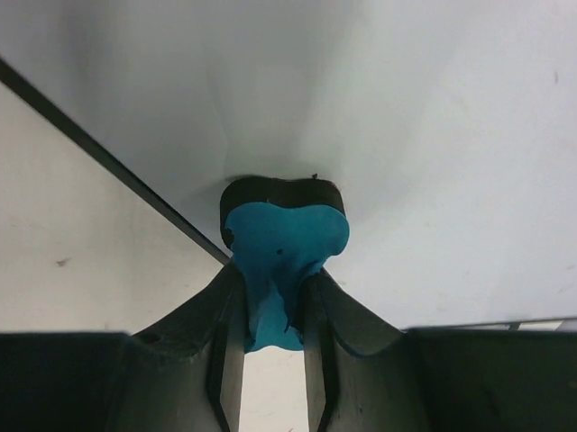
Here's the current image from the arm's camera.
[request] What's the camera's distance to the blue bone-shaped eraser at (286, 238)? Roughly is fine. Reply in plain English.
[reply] Its depth is about 12cm.
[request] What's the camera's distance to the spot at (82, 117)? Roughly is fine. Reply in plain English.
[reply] Its depth is about 14cm.
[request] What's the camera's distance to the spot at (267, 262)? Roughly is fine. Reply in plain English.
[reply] Its depth is about 12cm.
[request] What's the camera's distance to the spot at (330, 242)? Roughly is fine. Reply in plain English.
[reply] Its depth is about 12cm.
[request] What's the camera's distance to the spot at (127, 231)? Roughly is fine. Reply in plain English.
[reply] Its depth is about 18cm.
